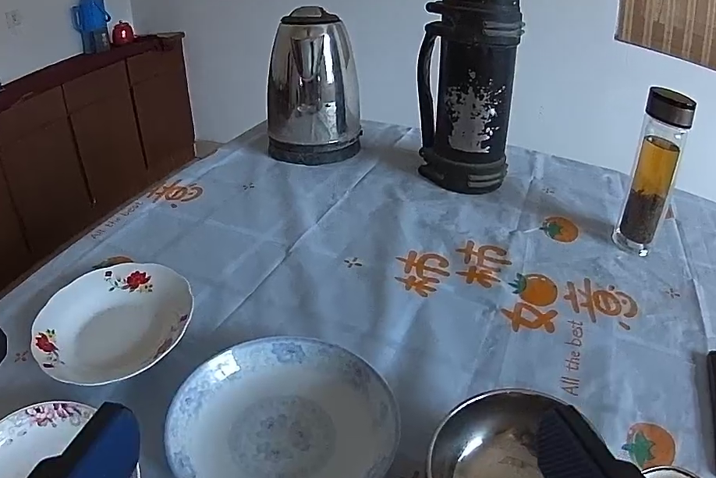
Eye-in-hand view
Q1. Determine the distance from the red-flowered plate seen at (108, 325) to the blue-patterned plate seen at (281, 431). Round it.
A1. around 23 cm

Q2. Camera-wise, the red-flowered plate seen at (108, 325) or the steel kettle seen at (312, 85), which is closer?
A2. the red-flowered plate

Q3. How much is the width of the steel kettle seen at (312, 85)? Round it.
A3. around 15 cm

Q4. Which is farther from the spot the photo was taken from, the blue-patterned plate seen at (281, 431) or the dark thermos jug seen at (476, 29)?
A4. the dark thermos jug

